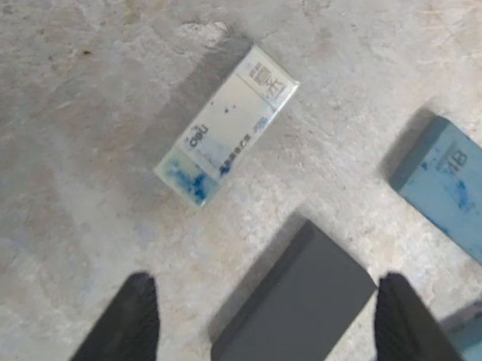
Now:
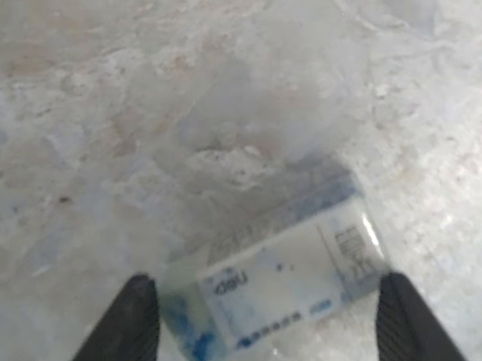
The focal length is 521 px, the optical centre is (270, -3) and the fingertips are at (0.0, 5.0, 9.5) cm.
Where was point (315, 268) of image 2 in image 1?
[257, 106]
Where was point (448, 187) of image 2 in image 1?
[350, 58]
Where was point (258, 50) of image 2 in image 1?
out of view
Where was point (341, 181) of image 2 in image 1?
[280, 50]
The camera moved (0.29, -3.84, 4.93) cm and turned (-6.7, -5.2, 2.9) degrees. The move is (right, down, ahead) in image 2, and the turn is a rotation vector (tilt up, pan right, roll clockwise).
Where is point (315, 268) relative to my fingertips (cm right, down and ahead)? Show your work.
Match in image 1: (257, 106)
Lens distortion: small
Corrected for the turn = (257, 106) rotated by (6.7, 5.2, -2.9) degrees = (308, 43)
Shift in y = 43 − 268 = -225 px
Pixels from centre = 43 − (-3) = 46 px
Depth = (focal length × move down − pixels from centre × move ahead) ÷ shift = (521 × (-3.84) − 46 × 4.93) ÷ (-225) = (-2000.64 − 226.78) ÷ (-225) = -2227.42 ÷ (-225) = 9.9 cm
Right of the camera ≈ 0.9 cm
Down from the camera ≈ 4.8 cm
From the fingertips = (right, down, depth) − fingertips = (0.9, 4.8, 9.9) − (0.0, 5.0, 9.5) = (0.9, -0.2, 0.4) cm
Would closing now pinch that exact spot? yes
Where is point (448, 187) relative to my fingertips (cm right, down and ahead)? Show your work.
Match in image 1: (350, 58)
Lens distortion: small
Corrected for the turn = (350, 58) rotated by (6.7, 5.2, -2.9) degrees = (400, -8)
Shift in y = -8 − 187 = -195 px
Pixels from centre = -8 − (-3) = -5 px
Depth = (focal length × move down − pixels from centre × move ahead) ÷ shift = (521 × (-3.84) − (-5) × 4.93) ÷ (-195) = (-2000.64 − (-24.65)) ÷ (-195) = -1975.99 ÷ (-195) = 10.1 cm
Right of the camera ≈ 3.5 cm
Down from the camera ≈ 3.5 cm
From the fingertips = (right, down, depth) − fingertips = (3.5, 3.5, 10.1) − (0.0, 5.0, 9.5) = (3.5, -1.5, 0.6) cm
Would closing now pinch that exact spot? maybe
